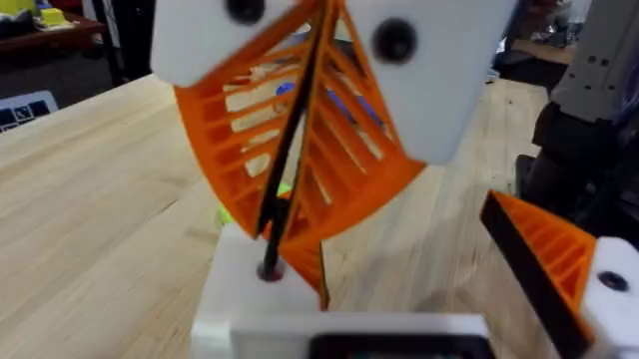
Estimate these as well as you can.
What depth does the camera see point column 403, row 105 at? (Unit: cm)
11.0

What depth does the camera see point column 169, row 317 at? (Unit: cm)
30.9

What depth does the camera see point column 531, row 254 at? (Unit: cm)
16.1

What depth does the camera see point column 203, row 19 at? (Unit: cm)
11.0

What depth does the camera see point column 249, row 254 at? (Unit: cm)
15.2

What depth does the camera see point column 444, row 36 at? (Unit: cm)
9.8

